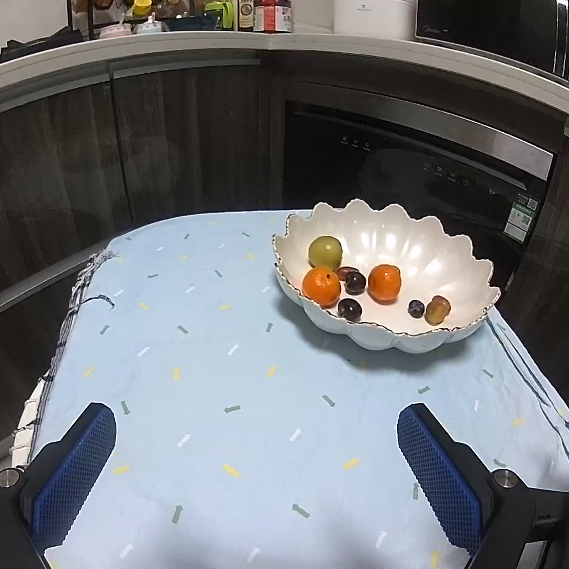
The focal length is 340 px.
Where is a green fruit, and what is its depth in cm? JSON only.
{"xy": [323, 252], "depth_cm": 43.3}
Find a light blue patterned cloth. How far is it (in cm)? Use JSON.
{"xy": [255, 512], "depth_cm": 23.2}
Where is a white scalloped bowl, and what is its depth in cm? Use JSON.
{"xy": [435, 262], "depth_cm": 44.2}
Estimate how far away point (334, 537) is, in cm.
21.2
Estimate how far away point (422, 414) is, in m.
0.096
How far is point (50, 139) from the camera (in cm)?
44.9
